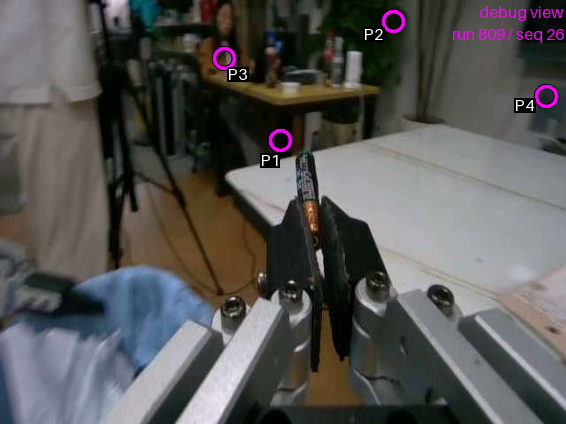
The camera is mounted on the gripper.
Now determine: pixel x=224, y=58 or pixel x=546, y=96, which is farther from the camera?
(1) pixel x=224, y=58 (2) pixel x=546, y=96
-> (1) pixel x=224, y=58
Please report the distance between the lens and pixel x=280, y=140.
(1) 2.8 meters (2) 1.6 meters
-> (2) 1.6 meters
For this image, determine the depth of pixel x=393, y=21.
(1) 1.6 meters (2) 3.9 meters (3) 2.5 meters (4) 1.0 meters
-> (3) 2.5 meters
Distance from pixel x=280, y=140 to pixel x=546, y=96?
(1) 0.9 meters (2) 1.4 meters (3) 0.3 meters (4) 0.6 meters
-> (2) 1.4 meters
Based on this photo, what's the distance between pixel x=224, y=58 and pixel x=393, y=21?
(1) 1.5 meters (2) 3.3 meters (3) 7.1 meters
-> (1) 1.5 meters
